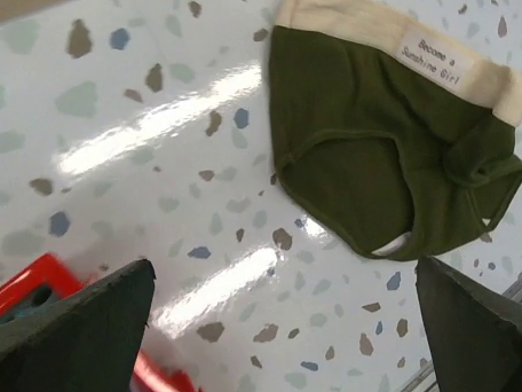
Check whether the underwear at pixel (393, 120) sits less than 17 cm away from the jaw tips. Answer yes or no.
no
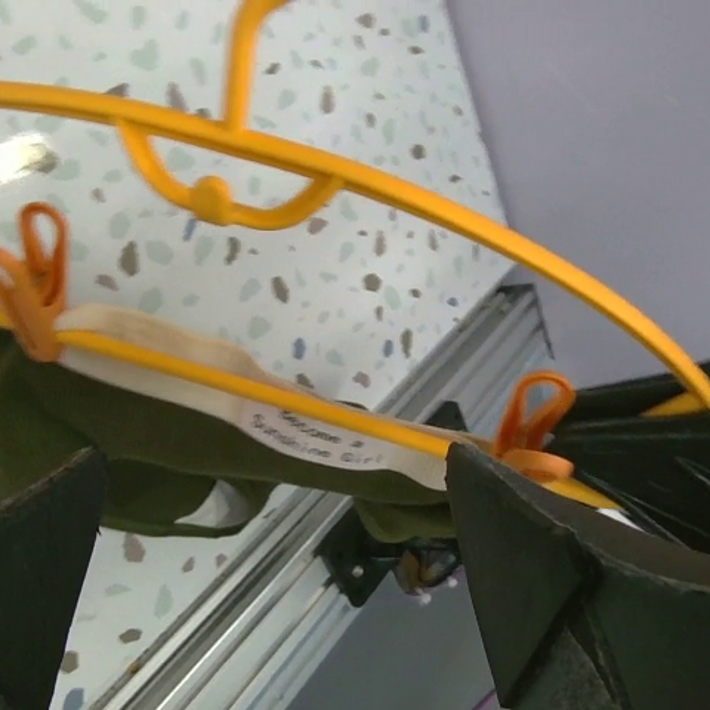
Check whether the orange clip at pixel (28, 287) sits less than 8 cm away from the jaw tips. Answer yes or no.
no
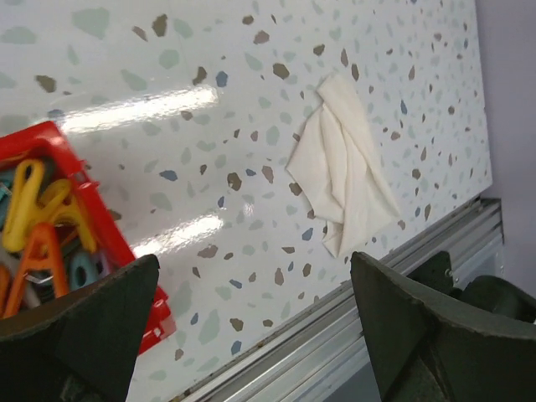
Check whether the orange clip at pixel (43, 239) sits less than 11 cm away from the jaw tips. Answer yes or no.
no
